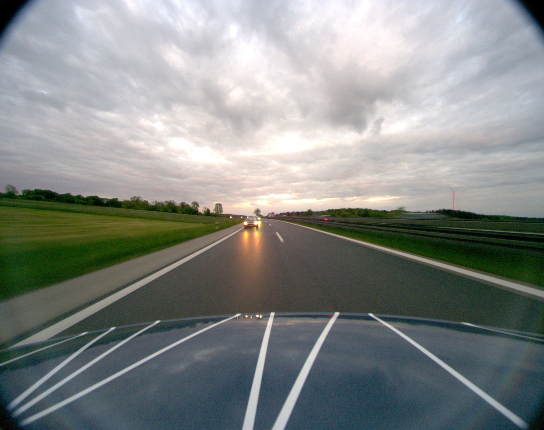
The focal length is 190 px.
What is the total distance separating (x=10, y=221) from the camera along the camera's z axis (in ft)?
60.0

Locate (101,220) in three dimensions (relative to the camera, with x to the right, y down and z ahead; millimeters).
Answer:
(-23826, 528, 26494)

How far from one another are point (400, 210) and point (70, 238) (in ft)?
139

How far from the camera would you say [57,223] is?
768 inches

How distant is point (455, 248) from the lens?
5679 millimetres

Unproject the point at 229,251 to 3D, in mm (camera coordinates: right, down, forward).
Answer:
(-2070, 1649, 9110)

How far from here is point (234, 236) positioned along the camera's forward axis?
52.9 feet

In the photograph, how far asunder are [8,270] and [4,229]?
631 inches

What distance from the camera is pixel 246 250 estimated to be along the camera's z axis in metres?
9.22

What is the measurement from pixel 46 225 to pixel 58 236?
25.7 feet

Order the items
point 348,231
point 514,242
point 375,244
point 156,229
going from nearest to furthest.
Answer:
point 514,242
point 375,244
point 348,231
point 156,229

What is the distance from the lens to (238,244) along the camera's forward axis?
11.2 metres

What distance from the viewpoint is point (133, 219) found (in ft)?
113

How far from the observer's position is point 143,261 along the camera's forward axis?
24.7ft

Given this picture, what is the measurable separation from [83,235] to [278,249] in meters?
16.4

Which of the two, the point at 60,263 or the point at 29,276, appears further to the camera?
the point at 60,263

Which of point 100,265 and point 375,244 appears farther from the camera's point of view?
point 375,244

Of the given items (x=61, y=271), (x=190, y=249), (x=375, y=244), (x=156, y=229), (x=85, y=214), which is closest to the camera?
(x=61, y=271)

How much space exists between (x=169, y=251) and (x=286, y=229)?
44.6 feet

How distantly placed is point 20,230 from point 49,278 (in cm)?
1595

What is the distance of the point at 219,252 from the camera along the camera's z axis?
29.6 feet

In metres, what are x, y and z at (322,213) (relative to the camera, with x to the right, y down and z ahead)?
(19.29, -1.30, 74.04)
